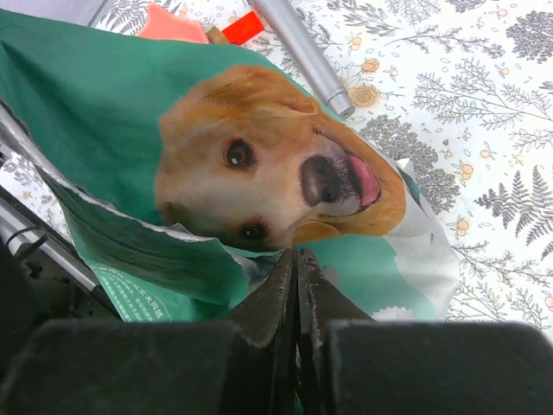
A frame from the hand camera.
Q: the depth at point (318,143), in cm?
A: about 16.2 cm
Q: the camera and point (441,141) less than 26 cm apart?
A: no
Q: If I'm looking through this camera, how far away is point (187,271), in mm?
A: about 153 mm
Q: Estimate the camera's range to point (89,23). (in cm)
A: about 59.0 cm
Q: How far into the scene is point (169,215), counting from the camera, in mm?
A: about 153 mm
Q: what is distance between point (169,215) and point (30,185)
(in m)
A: about 0.498 m
